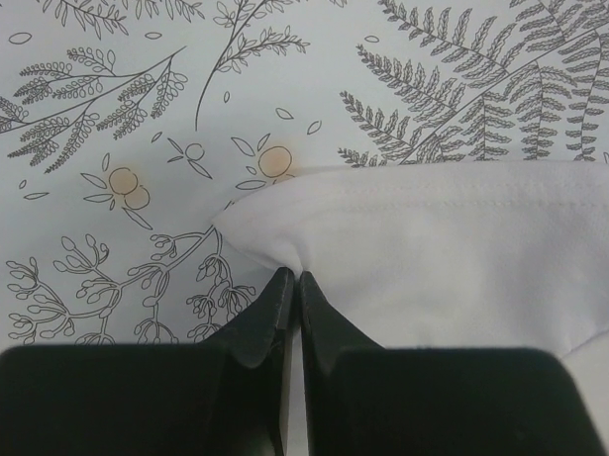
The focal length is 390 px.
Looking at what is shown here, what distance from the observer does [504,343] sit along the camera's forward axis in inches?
6.28

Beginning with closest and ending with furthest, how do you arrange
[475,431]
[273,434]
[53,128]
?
[475,431] → [273,434] → [53,128]

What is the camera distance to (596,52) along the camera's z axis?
5.87 inches

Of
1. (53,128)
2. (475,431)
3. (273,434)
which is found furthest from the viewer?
(53,128)

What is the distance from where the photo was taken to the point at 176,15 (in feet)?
0.455

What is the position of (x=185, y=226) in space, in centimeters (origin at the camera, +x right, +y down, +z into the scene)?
(-4.5, -0.1, 14.8)

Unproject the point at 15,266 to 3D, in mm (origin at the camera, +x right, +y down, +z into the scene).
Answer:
(-111, 15, 146)

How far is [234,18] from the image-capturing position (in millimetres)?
140

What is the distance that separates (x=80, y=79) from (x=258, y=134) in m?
0.068

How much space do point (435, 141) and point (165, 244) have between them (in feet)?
0.363

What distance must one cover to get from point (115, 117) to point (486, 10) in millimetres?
143

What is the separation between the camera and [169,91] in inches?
5.57

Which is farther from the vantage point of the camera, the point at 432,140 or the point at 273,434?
the point at 432,140

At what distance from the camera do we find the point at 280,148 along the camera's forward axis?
0.480ft

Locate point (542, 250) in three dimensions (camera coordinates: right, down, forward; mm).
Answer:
(95, 9, 155)

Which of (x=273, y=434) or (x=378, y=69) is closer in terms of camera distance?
(x=273, y=434)

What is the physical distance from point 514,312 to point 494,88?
0.292 ft

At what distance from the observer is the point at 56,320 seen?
14.9cm

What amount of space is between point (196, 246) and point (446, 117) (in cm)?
10.8

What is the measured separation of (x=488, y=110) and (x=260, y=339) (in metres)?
0.126

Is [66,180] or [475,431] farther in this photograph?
[66,180]

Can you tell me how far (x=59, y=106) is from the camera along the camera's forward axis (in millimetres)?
140

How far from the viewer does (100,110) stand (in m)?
0.141
